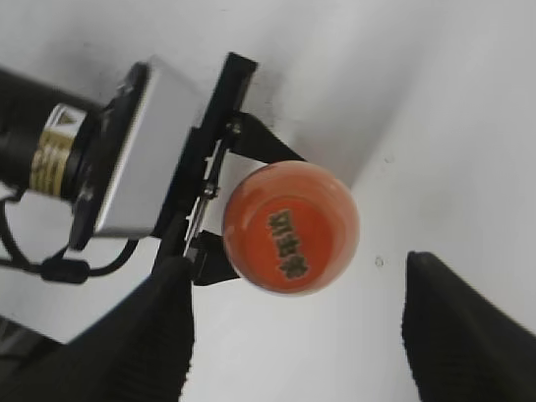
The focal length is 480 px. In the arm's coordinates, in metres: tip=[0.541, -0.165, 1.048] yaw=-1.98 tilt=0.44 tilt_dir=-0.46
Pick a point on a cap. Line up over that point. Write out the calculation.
Cap: pixel (289, 228)
Going straight down, the gripper lands at: (298, 278)
Error right in the image ≈ -0.002 m
Error up in the image ≈ 0.015 m
Image right, in the arm's axes = (cos(yaw), sin(yaw)) = (cos(-1.98), sin(-1.98)) = (-0.398, -0.917)
Image up, in the arm's axes = (-sin(yaw), cos(yaw)) = (0.917, -0.398)
Move = error right · image right + error up · image up = -0.002 · (-0.398, -0.917) + 0.015 · (0.917, -0.398) = (0.015, -0.004) m
Target = tip + move = (0.541, -0.165) + (0.015, -0.004) = (0.556, -0.169) m
Distance to move = √(0.015² + (-0.004)²) = 0.016 m
Lined up before the move (within 0.02 m)? 0.016 < 0.02, so yes
